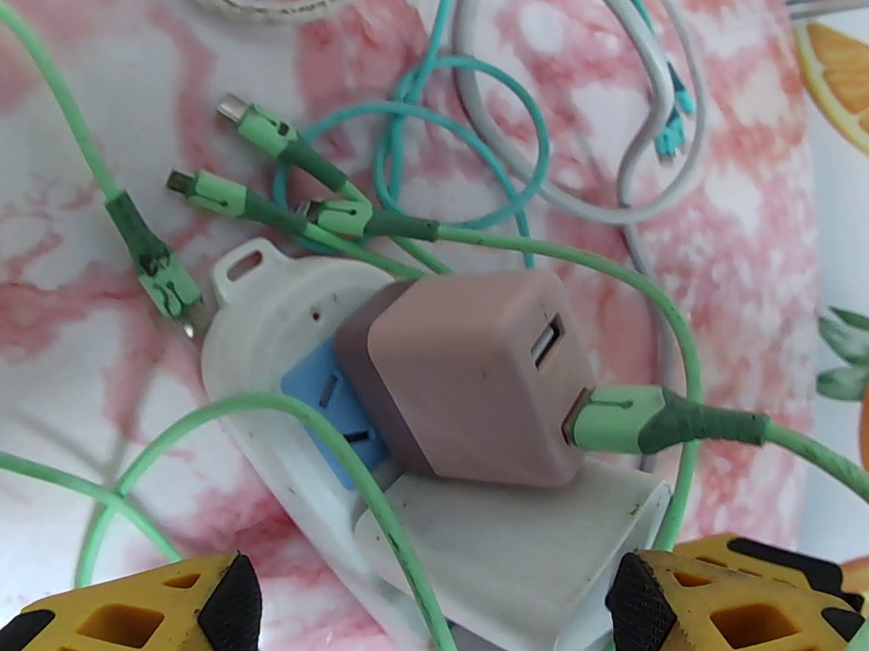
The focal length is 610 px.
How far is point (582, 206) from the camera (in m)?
0.230
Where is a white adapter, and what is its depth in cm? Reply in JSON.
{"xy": [518, 562], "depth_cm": 10.9}
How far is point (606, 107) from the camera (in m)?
0.262
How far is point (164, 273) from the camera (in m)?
0.129
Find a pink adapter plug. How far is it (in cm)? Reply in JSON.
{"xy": [467, 370], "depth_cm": 10.9}
